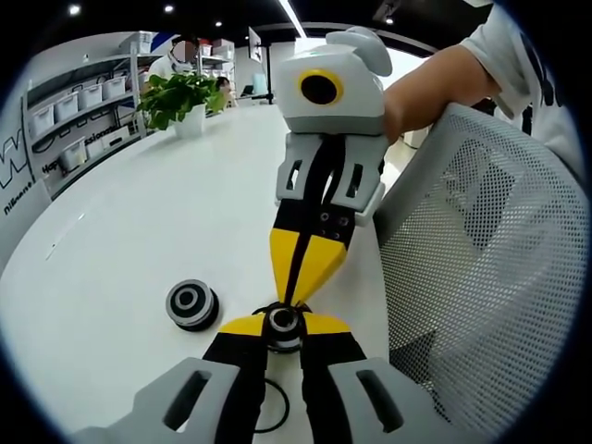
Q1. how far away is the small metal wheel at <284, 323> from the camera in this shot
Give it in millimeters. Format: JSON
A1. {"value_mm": 123}

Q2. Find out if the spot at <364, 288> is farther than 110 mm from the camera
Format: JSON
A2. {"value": true}

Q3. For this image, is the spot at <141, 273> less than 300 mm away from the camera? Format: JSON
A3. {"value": true}

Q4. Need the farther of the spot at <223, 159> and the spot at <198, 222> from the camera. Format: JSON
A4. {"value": "spot at <223, 159>"}

